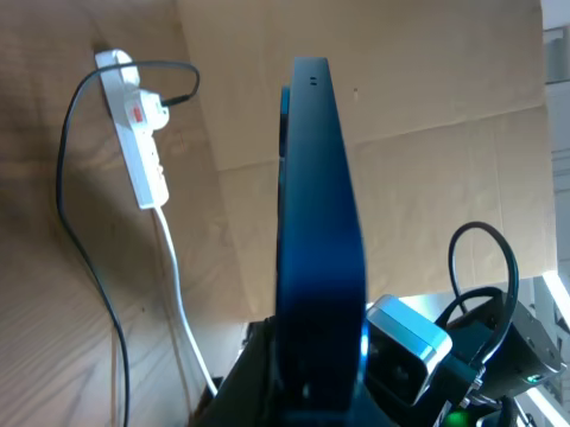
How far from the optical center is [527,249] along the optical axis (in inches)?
36.69

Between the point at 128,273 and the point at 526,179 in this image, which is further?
the point at 526,179

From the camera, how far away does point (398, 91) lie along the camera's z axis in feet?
2.91

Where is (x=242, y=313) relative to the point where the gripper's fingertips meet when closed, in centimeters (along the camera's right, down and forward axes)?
(-10.8, 21.9, 88.2)

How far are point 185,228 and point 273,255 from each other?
0.36 meters

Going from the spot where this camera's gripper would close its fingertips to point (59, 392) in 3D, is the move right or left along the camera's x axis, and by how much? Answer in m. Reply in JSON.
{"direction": "left", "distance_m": 0.195}

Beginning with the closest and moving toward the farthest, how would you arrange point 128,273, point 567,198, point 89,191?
point 89,191
point 128,273
point 567,198

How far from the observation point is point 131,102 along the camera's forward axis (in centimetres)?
49.0

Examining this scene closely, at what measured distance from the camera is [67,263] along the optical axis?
0.37m

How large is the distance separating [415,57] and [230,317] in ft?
2.37

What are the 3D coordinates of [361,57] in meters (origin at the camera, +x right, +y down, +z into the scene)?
(0.177, -0.359, 0.880)

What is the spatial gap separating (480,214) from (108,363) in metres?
0.86

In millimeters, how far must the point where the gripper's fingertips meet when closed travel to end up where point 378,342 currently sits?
113

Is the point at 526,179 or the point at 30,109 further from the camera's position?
the point at 526,179

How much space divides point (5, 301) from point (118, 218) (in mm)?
194

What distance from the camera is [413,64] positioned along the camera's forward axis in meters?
0.87

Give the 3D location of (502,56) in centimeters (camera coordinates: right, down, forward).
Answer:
(49.0, -35.4, 84.5)

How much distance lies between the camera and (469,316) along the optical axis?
254 millimetres

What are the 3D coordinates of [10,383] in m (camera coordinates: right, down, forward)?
(-0.202, 0.125, 0.287)

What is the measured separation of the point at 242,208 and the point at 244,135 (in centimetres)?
18.2

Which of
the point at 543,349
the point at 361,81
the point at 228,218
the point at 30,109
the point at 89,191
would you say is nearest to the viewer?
the point at 543,349

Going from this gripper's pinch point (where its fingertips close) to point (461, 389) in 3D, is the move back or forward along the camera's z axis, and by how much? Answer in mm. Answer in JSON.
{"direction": "forward", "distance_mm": 109}

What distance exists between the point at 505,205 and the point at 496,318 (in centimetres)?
78.7

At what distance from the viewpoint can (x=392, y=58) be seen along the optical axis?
34.39 inches

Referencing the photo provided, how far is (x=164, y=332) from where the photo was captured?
0.55m

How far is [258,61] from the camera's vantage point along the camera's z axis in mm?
907

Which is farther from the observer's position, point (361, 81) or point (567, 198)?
point (567, 198)
